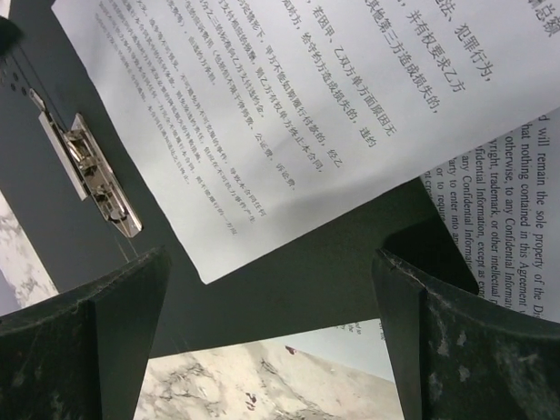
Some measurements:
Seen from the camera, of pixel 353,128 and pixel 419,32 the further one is pixel 353,128.
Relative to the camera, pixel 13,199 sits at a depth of 44.6 cm.
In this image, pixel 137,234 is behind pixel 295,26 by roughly 13.7 cm.
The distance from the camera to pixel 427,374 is 9.2 cm.
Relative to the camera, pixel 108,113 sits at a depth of 24.1 cm.
